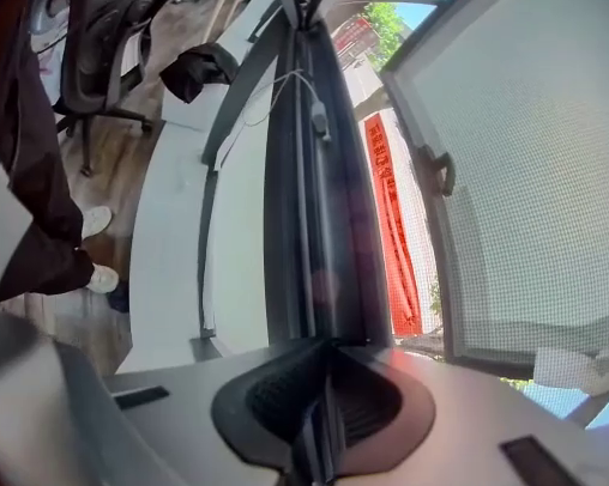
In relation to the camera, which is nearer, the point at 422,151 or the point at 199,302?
the point at 422,151

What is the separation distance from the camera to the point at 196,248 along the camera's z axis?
0.802 metres

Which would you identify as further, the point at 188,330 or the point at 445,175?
the point at 188,330

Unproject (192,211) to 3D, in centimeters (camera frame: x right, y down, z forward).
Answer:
(-54.7, -15.4, 82.0)

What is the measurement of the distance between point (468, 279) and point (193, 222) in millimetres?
1018

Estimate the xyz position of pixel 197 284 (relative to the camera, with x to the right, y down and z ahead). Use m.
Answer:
(-0.496, 0.185, 0.773)

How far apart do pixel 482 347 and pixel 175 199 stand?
45.93 inches

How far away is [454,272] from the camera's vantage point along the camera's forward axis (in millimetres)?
267

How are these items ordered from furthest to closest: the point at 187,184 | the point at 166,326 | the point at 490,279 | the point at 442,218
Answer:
the point at 187,184 → the point at 166,326 → the point at 442,218 → the point at 490,279

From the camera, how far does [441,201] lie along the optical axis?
286 mm

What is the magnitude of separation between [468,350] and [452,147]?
0.394 meters

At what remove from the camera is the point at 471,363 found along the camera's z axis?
0.653 ft

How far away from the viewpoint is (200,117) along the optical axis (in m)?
0.787

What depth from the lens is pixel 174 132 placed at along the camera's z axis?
801 mm

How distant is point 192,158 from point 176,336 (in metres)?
0.863

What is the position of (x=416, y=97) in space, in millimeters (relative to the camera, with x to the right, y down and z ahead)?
(268, -371, 330)

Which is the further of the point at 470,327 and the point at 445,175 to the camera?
the point at 445,175

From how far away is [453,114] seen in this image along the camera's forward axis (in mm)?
252

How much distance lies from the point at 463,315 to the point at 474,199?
21.7 centimetres

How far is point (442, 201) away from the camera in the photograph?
28.4 cm

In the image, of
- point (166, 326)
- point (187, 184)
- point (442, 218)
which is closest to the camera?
point (442, 218)

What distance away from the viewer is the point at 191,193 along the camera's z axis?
0.829 metres

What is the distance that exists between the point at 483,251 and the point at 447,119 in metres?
0.285
